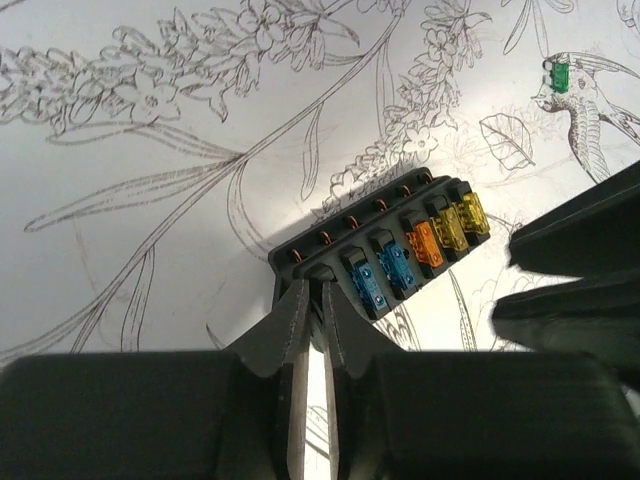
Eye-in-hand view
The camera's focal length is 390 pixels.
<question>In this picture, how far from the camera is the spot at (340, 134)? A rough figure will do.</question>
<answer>Its depth is about 19 centimetres.</answer>
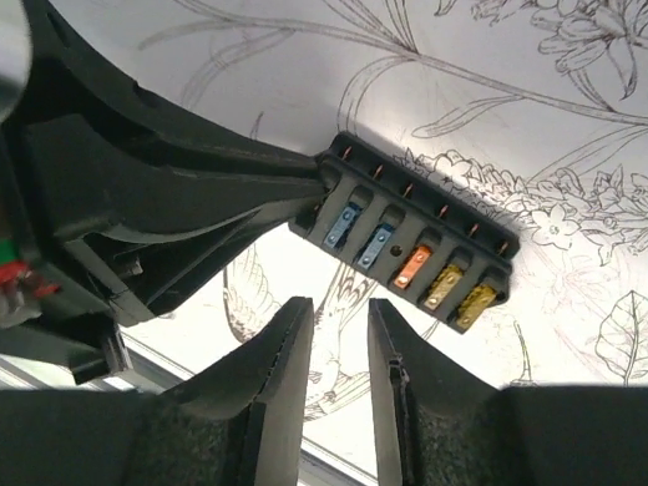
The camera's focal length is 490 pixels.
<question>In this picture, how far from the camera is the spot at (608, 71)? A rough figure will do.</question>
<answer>Its depth is about 18 centimetres.</answer>
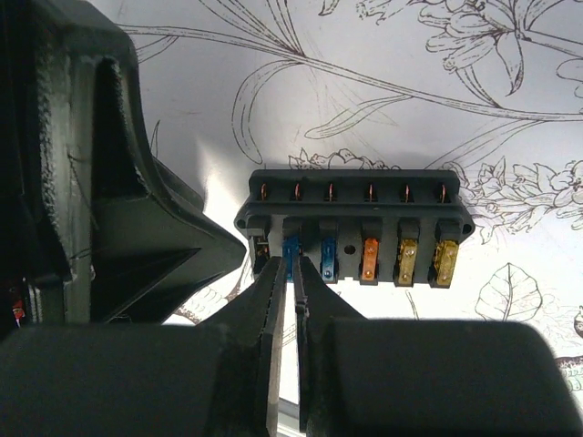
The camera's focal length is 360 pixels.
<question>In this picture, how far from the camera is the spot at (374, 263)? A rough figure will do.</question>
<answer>Its depth is about 15 centimetres.</answer>
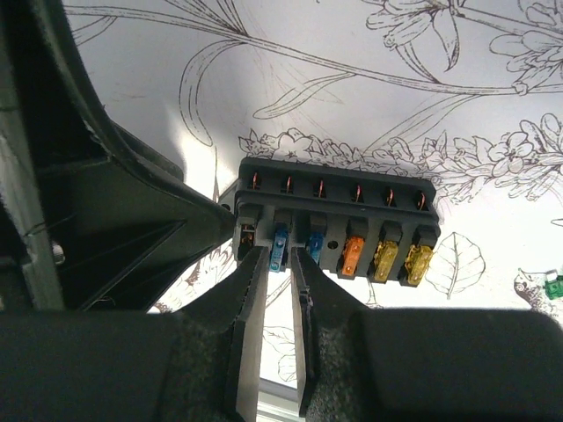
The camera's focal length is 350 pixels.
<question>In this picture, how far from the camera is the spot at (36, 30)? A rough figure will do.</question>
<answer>Its depth is about 5 centimetres.</answer>
